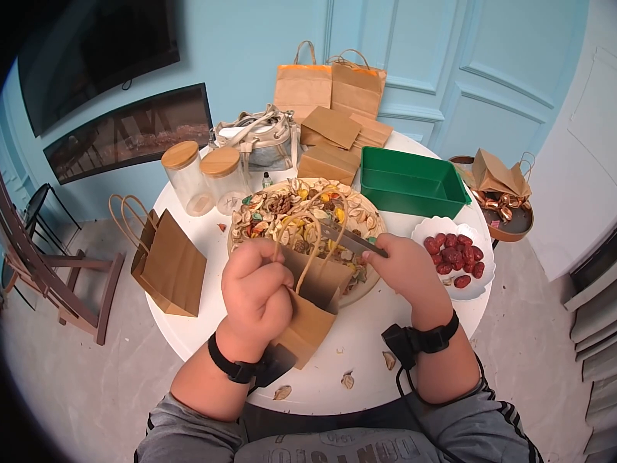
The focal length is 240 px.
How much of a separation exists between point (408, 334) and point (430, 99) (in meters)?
0.827

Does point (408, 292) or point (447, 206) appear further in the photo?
point (447, 206)

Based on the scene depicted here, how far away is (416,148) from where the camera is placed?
67.5 centimetres

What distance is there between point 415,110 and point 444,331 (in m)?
0.801

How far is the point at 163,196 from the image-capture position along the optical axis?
1.802ft

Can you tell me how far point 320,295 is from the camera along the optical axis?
288 millimetres

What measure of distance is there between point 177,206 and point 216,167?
0.192m

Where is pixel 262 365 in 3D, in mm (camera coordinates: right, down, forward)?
(-63, 169, 261)

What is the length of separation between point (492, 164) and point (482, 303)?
0.614 metres

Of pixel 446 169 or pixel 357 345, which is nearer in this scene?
pixel 357 345

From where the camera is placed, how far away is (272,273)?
0.206 m

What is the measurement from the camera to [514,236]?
0.642 metres

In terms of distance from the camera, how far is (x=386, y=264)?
30.4 cm

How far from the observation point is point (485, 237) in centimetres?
45.5

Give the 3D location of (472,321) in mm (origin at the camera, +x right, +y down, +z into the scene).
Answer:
(302, 177, 344)

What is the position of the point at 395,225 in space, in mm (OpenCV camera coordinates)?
(186, -11, 482)

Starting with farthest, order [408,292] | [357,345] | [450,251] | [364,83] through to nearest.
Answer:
[364,83]
[450,251]
[357,345]
[408,292]

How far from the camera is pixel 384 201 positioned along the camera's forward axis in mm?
497

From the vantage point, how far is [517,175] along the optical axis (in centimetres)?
64.0

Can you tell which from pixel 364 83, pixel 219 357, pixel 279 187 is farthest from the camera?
pixel 364 83

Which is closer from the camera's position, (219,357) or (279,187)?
(219,357)

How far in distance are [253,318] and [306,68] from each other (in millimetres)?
828

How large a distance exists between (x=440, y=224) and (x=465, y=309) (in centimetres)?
18.4
